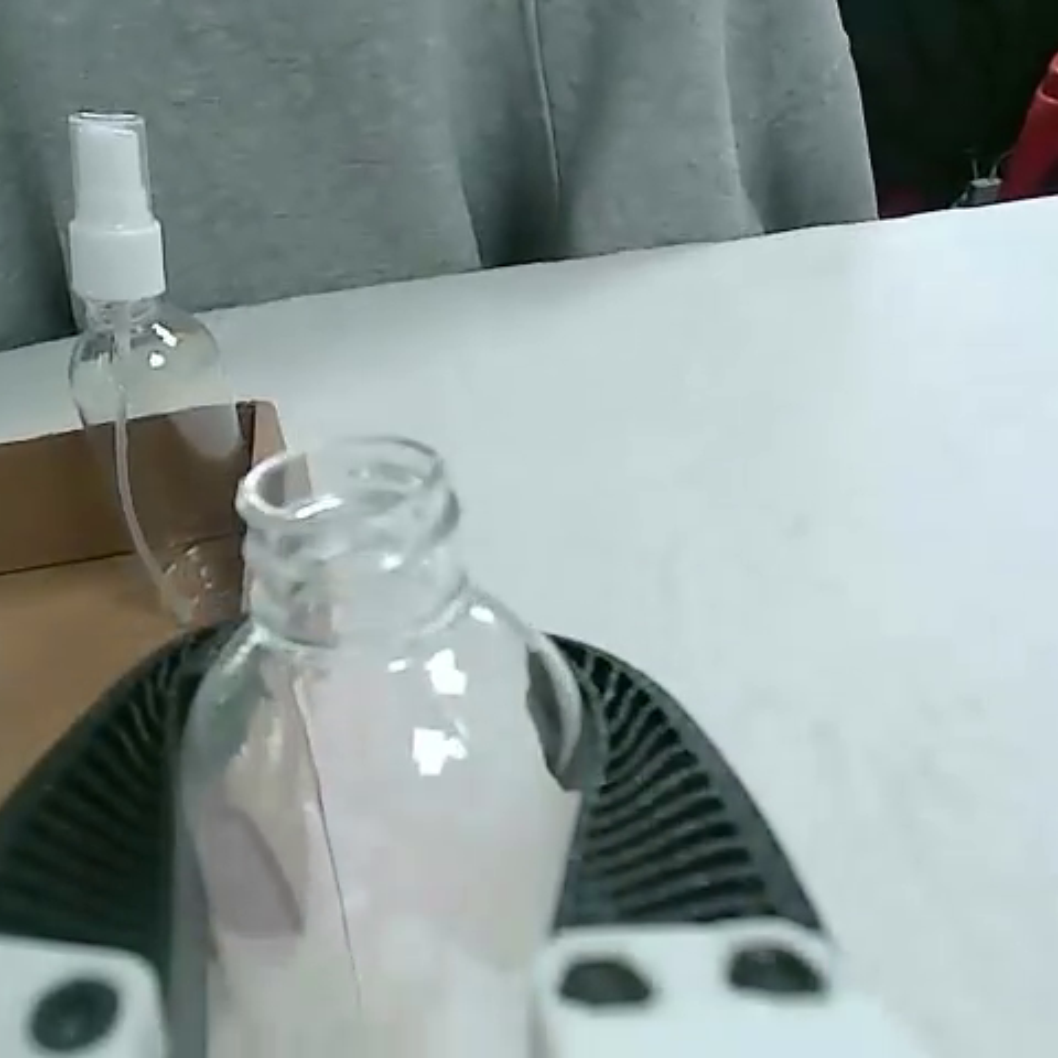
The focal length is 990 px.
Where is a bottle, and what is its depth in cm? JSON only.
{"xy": [150, 386], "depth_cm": 28.5}
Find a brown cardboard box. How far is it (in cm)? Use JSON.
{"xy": [27, 516], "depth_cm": 36.2}
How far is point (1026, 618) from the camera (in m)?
0.29
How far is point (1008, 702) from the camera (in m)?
0.26
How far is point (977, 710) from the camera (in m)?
0.26
